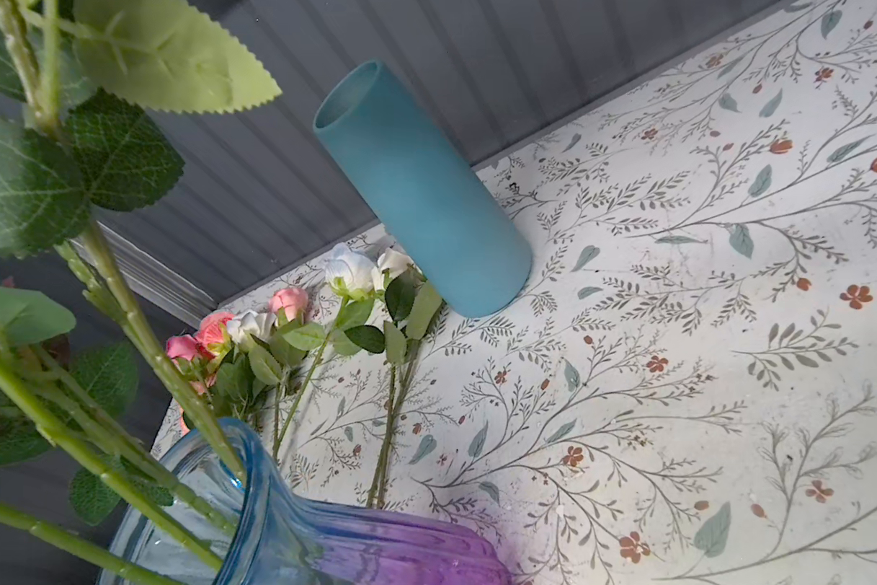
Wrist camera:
To set a sponge in the same half of the image as the pink rose at pixel (289, 301), should the robot put it in the right or left half?
left
Nudging the pink rose at pixel (289, 301) so it sits nearer the image's vertical centre line means moving it which way, left or right?
right
